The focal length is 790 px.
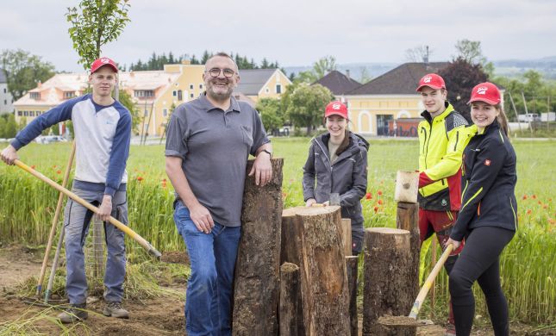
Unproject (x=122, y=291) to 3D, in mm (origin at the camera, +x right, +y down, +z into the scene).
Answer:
(-1212, 966, 6207)

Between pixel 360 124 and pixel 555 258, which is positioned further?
pixel 360 124

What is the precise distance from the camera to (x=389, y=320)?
15.3 feet

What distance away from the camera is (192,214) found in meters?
4.82

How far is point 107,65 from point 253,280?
1.93 metres

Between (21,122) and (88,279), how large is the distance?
72.2 meters

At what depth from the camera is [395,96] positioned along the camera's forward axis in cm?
6900

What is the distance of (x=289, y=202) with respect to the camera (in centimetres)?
816

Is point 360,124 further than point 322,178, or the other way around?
point 360,124

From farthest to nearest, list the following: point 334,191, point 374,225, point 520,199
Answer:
point 520,199, point 374,225, point 334,191

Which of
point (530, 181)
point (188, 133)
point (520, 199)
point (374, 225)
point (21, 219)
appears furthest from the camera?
point (530, 181)

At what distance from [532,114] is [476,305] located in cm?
6930

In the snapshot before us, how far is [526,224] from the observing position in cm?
687

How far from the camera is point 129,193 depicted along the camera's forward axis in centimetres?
870

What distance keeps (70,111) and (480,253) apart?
10.1 ft

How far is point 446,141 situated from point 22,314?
11.0ft

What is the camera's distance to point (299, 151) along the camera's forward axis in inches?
1400

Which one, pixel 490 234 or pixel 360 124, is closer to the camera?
pixel 490 234

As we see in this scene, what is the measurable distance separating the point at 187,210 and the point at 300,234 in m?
0.74

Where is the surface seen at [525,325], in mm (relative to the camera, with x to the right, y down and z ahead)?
(1933, 1229, 6211)

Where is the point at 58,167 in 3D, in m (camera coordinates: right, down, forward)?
(-3.77, -0.01, 13.62)

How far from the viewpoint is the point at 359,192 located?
5816 mm

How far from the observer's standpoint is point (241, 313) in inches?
198
